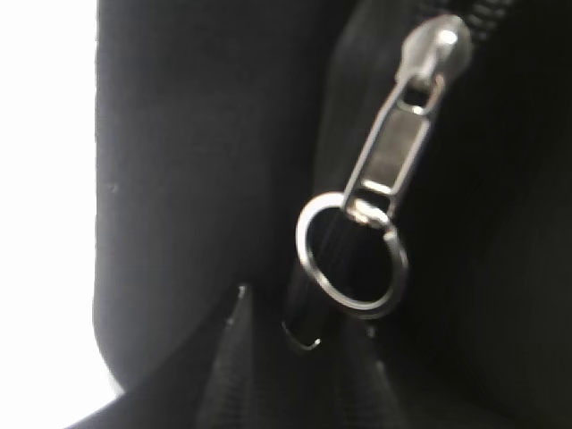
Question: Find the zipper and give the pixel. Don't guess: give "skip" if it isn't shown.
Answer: (393, 171)

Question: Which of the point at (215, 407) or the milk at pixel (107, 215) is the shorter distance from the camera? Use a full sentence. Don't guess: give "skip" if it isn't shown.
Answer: skip

